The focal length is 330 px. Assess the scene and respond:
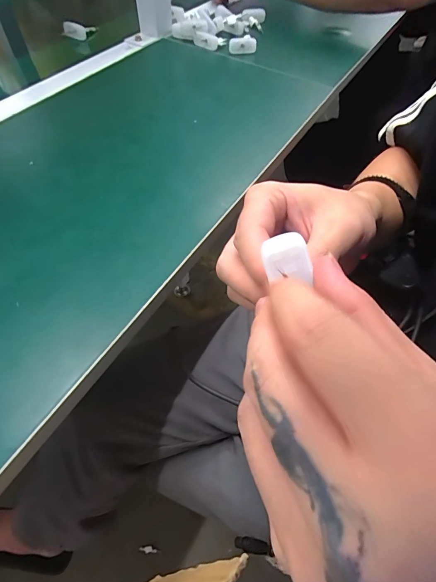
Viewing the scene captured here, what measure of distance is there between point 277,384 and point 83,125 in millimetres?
409

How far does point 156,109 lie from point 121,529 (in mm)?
856

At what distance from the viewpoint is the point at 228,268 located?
0.612 feet

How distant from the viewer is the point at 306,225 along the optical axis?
0.196 meters

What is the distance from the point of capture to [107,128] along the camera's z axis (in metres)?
0.390

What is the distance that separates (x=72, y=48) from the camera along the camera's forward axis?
54.5cm

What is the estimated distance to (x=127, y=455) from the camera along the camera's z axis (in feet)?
1.232

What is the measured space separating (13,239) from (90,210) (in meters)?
0.075

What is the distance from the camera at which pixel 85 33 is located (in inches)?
21.15

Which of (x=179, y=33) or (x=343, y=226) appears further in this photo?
(x=179, y=33)

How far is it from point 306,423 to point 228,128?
1.340 ft

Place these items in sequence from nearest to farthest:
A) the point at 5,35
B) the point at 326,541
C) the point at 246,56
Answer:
the point at 326,541, the point at 246,56, the point at 5,35

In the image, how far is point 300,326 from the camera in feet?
0.299

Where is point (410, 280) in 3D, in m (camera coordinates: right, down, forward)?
(0.177, -0.009, 0.302)

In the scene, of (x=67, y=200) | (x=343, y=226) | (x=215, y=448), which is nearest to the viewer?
(x=343, y=226)

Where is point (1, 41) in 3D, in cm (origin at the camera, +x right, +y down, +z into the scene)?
(-51.2, -58.8, 77.6)

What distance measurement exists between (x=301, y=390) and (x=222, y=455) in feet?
1.140

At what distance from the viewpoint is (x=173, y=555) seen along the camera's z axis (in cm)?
73.6

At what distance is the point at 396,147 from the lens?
35.0cm

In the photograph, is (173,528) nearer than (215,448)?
No

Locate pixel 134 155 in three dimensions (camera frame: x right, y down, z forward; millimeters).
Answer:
(-94, -152, 368)

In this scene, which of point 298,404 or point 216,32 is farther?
point 216,32

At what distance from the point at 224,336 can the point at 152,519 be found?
632 mm
